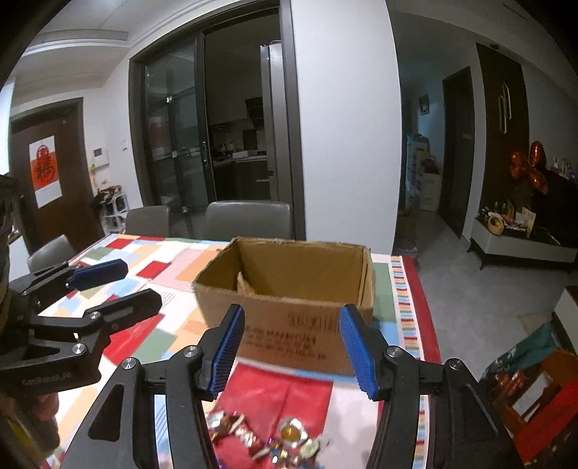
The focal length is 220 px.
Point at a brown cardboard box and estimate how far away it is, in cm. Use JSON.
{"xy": [302, 282], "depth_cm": 39.7}
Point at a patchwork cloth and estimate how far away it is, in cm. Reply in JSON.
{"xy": [165, 266], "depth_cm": 61.0}
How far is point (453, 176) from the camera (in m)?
2.29
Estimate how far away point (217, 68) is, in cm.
258.6
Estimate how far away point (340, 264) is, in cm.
36.1
